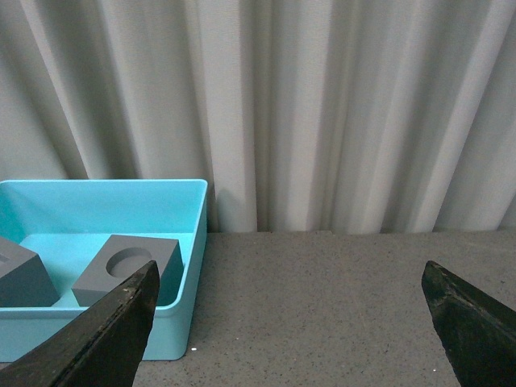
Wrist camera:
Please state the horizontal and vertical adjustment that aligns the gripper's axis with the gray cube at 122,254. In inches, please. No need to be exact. 7 in to the left, 7 in down
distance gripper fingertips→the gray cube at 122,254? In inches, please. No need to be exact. 13 in
